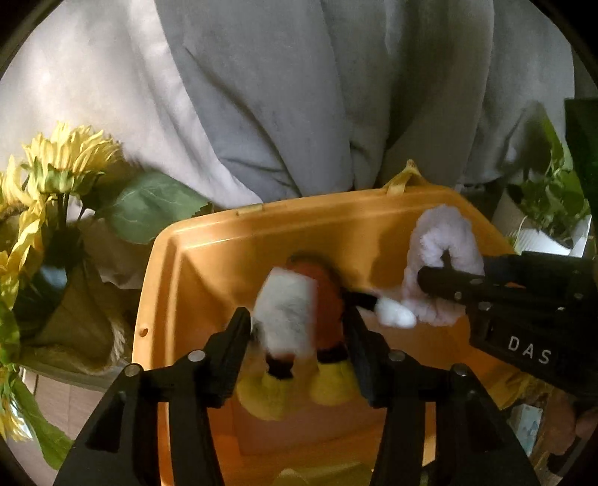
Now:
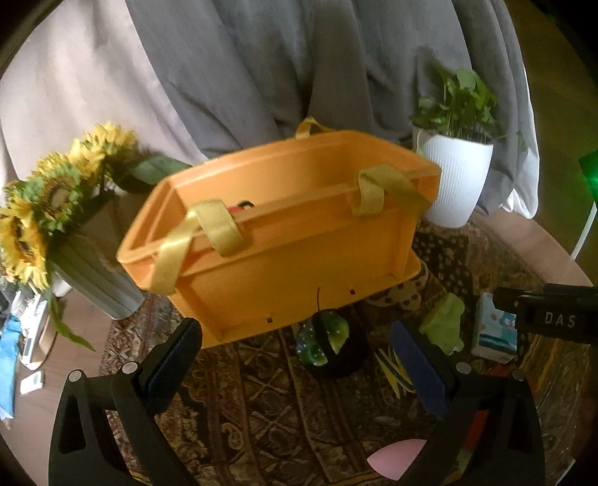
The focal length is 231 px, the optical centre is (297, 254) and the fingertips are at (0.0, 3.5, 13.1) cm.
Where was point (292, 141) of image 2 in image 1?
[380, 196]
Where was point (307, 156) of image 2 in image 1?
[394, 222]
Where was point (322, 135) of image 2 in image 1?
[421, 193]
